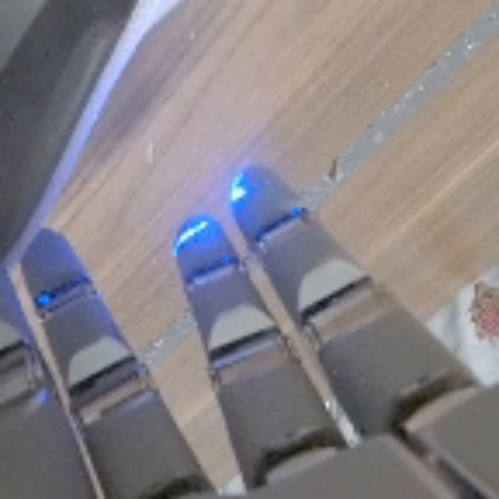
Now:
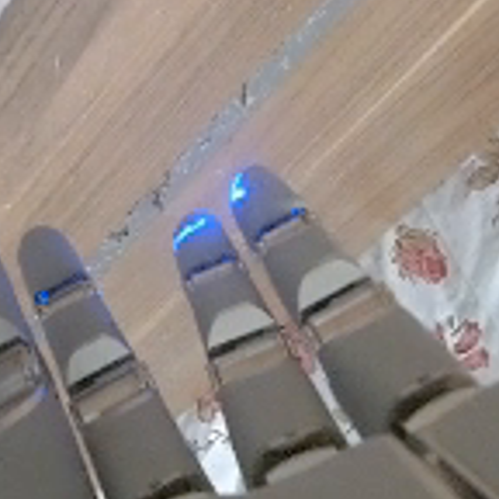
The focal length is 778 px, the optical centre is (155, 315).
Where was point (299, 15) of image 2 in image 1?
[397, 91]
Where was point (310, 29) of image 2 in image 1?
[406, 103]
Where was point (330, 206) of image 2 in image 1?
[409, 269]
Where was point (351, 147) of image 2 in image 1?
[436, 213]
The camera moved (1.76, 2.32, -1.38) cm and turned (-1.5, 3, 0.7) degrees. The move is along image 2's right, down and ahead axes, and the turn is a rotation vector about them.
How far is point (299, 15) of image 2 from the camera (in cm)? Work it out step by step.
In image 1: (397, 91)
Lens distortion: small, but non-square pixels can throw off triangulation
Estimated depth ≈ 30.9 cm
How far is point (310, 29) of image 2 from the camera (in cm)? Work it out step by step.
In image 1: (406, 103)
Lens distortion: small, but non-square pixels can throw off triangulation
Estimated depth ≈ 32.0 cm
